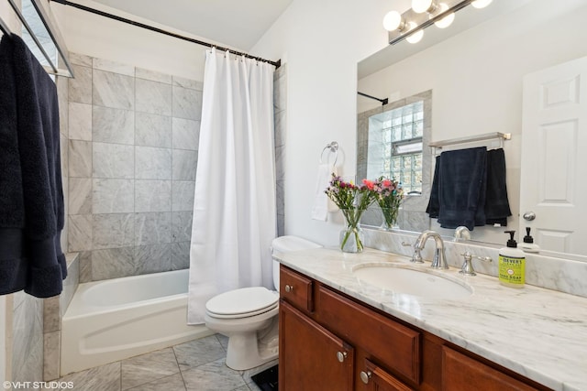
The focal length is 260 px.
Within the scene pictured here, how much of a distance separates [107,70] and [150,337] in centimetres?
219

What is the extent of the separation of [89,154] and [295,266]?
2.11 metres

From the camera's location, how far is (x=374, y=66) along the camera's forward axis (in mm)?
1469

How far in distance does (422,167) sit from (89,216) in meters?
2.52

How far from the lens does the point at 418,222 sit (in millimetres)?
1274

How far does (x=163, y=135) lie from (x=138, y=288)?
141 cm

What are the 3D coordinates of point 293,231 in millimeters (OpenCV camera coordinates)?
(4, 294, 2176)

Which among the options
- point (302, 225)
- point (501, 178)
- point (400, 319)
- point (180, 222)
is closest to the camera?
point (400, 319)

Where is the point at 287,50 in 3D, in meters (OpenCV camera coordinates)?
(-0.05, -1.22, 2.23)

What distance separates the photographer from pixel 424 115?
1.27m

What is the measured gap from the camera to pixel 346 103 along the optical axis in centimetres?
164

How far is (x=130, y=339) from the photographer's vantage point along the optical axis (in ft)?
6.03

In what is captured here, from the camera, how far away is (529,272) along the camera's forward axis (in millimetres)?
886

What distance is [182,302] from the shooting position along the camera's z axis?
2.00 metres

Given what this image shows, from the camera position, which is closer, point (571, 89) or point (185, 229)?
point (571, 89)

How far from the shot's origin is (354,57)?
1.57 meters

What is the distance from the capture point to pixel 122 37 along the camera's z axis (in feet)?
7.60

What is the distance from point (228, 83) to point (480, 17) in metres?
1.66

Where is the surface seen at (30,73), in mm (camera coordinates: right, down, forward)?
(-708, -329, 712)

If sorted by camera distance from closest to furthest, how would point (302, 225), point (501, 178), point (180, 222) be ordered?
point (501, 178) < point (302, 225) < point (180, 222)

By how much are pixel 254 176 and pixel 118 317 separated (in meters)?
1.37

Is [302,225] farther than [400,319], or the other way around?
[302,225]

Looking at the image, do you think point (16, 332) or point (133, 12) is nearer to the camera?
point (16, 332)
